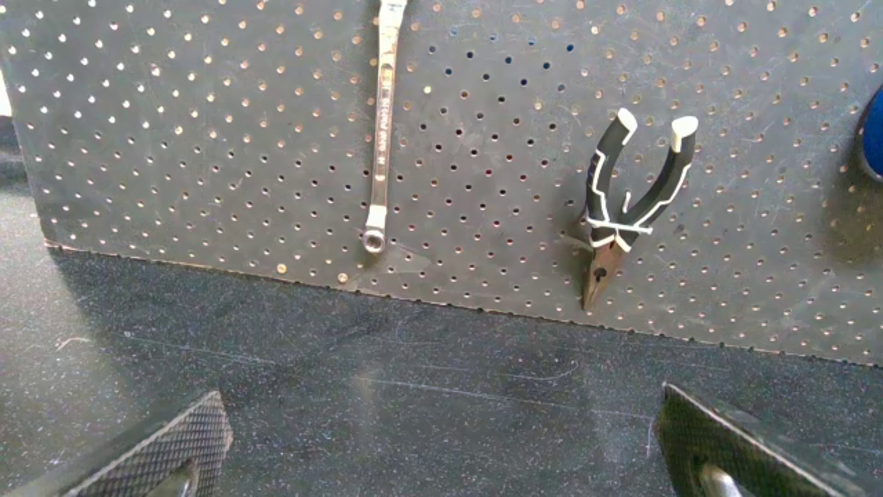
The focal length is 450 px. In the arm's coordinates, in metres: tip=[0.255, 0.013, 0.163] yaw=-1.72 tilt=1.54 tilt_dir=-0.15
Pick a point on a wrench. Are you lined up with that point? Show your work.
Wrench: pixel (382, 126)
Going straight down, the gripper lands: below the picture
Error right in the picture ~ -0.051 m
Error up in the picture ~ 0.248 m
Picture right, in the arm's axes = (cos(yaw), sin(yaw)) = (cos(-1.72), sin(-1.72)) = (-0.149, -0.989)
Picture up, in the arm's axes = (-sin(yaw), cos(yaw)) = (0.989, -0.149)
Move = error right * picture right + error up * picture up = -0.051 * (-0.149, -0.989) + 0.248 * (0.989, -0.149) = (0.253, 0.013) m
Target = tip + move = (0.255, 0.013) + (0.253, 0.013) = (0.508, 0.026) m
Length of the move = sqrt(0.253**2 + 0.013**2) = 0.253 m
Lined up (within 0.02 m)? 0.253 >= 0.02, so no
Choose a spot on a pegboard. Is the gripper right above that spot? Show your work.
Pegboard: pixel (209, 138)
Going straight down, the gripper lands: below the picture
Error right in the picture ~ -0.182 m
Error up in the picture ~ 0.253 m
Picture right, in the arm's axes = (cos(yaw), sin(yaw)) = (cos(-1.72), sin(-1.72)) = (-0.149, -0.989)
Picture up, in the arm's axes = (-sin(yaw), cos(yaw)) = (0.989, -0.149)
Move = error right * picture right + error up * picture up = -0.182 * (-0.149, -0.989) + 0.253 * (0.989, -0.149) = (0.277, 0.142) m
Target = tip + move = (0.255, 0.013) + (0.277, 0.142) = (0.532, 0.155) m
Length of the move = sqrt(0.277**2 + 0.142**2) = 0.311 m
Lined up (within 0.02 m)? 0.311 >= 0.02, so no
